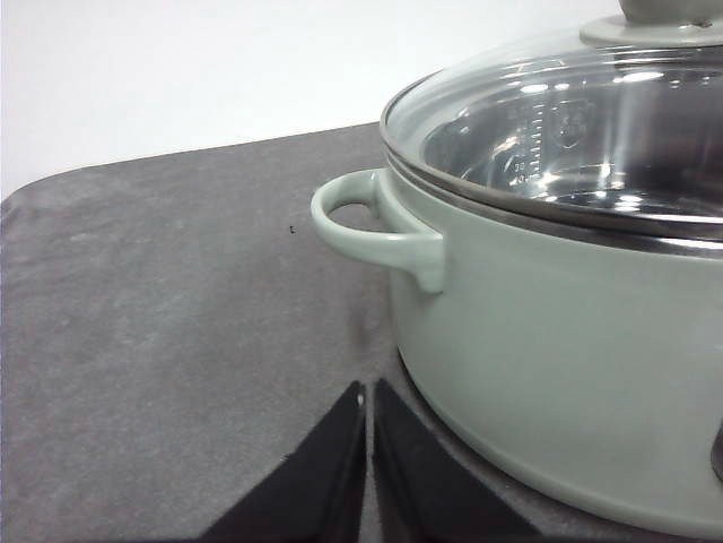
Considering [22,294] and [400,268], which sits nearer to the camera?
[400,268]

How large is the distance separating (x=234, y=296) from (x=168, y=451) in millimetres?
141

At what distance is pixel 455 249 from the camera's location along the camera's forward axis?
17.6 centimetres

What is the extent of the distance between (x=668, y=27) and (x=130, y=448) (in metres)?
0.316

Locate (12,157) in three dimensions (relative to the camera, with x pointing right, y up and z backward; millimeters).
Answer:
(-482, 150, -682)

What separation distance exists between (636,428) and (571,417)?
0.065ft

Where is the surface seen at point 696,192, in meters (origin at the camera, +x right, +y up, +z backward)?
(0.200, 0.048, -0.322)

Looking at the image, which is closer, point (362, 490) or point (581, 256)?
point (362, 490)

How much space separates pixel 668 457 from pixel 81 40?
28.76 inches

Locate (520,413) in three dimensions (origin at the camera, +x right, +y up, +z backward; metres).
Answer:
(0.053, -0.052, -0.188)

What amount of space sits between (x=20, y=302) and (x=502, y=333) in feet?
1.370

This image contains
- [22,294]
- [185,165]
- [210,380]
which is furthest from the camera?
[185,165]

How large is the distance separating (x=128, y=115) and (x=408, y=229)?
0.622 meters

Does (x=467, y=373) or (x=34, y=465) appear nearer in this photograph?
(x=467, y=373)

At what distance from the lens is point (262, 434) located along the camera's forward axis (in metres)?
0.276

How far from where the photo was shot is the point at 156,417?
0.971 ft

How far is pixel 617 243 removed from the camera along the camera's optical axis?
5.37 inches

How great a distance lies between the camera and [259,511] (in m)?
0.074

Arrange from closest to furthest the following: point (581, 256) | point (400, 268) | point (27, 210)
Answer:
point (581, 256) < point (400, 268) < point (27, 210)

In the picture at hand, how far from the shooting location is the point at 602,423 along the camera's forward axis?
16.5 centimetres

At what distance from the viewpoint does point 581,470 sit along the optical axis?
0.181 metres

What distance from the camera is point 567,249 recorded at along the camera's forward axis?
0.145 meters

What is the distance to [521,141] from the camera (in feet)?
1.019
